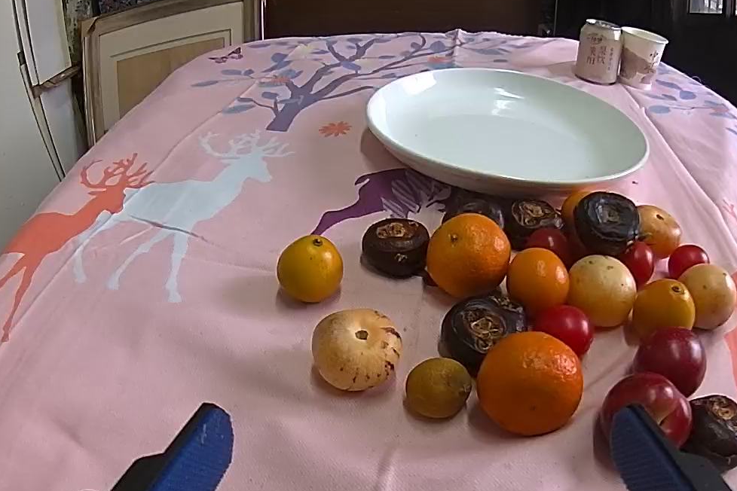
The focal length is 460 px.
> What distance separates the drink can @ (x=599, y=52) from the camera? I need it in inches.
22.6 in
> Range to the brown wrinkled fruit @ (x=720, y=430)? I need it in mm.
166 mm
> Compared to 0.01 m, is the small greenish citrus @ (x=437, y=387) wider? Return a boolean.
true
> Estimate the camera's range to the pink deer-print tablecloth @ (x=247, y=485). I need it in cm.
17.0 cm
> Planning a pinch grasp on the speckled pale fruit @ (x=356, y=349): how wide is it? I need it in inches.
1.6 in
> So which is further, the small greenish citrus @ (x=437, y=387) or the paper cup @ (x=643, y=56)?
the paper cup
